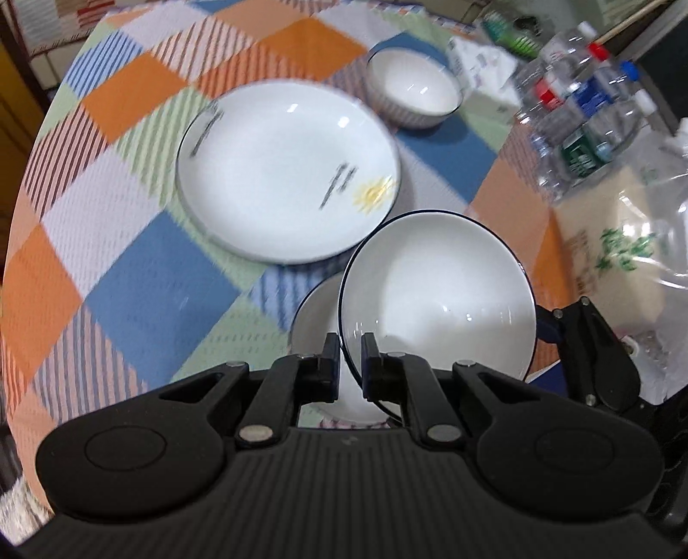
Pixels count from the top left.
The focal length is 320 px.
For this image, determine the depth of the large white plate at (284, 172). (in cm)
It's about 29.7 cm away.
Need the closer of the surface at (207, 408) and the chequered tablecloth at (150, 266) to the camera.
The surface at (207, 408) sits closer.
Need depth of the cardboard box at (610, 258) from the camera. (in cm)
28.1 cm from the camera.
